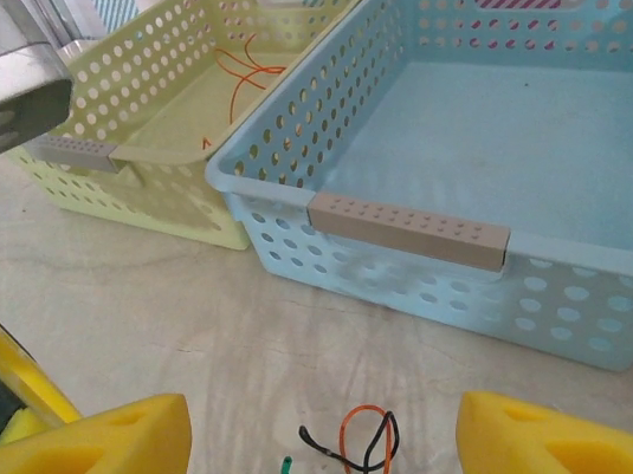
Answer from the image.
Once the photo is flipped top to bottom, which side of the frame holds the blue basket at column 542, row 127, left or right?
right

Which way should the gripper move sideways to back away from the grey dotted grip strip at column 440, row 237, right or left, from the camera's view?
left

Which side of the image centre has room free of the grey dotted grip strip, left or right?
left

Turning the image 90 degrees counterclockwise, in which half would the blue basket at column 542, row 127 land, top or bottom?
top

